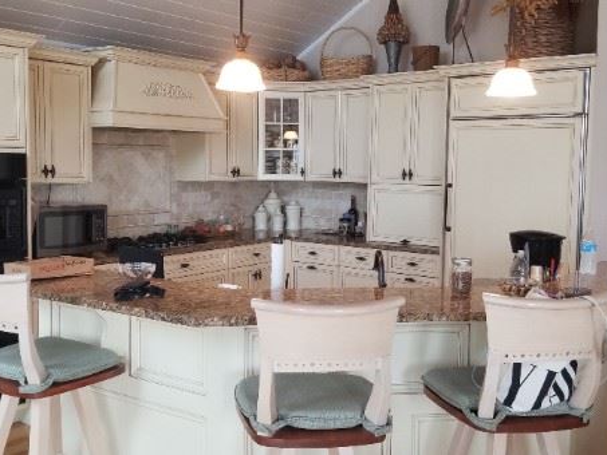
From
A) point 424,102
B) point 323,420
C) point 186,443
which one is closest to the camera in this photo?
point 323,420

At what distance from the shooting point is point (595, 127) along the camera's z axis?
4.35 m

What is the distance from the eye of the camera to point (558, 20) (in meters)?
4.47

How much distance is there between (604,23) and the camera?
14.2ft

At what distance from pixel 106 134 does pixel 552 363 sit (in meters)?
3.78

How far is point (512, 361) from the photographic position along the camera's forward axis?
2.10 meters

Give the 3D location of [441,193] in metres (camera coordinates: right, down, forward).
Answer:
(0.98, -0.24, 5.19)

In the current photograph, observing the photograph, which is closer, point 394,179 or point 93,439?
point 93,439

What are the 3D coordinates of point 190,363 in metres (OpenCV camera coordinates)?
(-0.40, 0.48, 2.59)

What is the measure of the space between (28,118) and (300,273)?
2.57 metres

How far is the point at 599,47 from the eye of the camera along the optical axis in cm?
432

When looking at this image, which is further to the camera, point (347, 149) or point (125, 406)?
point (347, 149)

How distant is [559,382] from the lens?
219cm

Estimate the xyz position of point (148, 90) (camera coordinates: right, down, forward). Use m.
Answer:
(-1.02, -0.90, 4.81)

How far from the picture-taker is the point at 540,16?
446 cm

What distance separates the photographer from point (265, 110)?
593cm

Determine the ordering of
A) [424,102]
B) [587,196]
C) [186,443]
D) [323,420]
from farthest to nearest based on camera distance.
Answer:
[424,102] > [587,196] > [186,443] > [323,420]

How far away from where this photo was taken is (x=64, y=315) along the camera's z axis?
9.84 ft

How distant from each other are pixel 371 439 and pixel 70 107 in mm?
3198

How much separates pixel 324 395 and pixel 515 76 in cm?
169

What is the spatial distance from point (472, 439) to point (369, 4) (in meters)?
4.24

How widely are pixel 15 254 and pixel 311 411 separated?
8.08 ft
